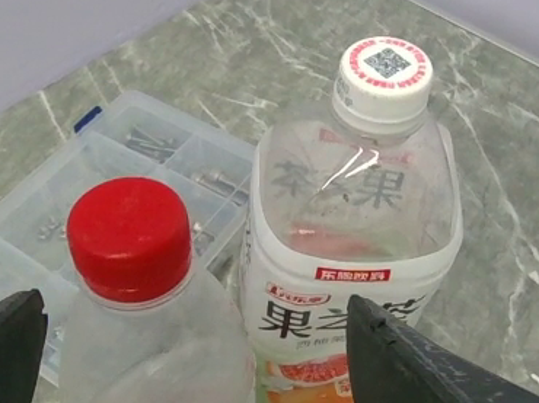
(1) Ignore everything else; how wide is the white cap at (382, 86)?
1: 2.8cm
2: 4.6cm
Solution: 1
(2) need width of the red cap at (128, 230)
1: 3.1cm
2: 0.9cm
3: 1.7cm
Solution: 1
